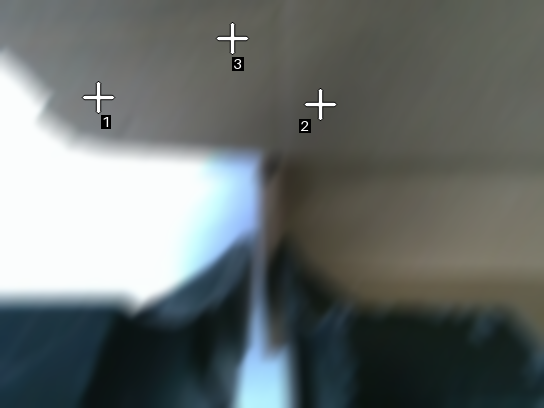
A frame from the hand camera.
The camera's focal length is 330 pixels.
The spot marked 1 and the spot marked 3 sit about 3.1 centimetres from each other.
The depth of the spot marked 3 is 5.7 centimetres.
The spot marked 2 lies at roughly 6.7 centimetres from the camera.
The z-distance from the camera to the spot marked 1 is 6.7 centimetres.
